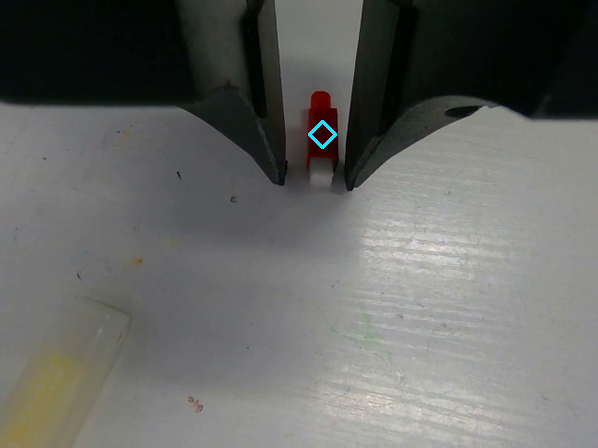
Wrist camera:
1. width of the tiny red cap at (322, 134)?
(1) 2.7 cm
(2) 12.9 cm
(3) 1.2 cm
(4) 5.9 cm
(3) 1.2 cm
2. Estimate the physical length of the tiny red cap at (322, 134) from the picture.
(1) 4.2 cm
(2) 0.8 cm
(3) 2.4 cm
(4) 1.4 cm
(1) 4.2 cm
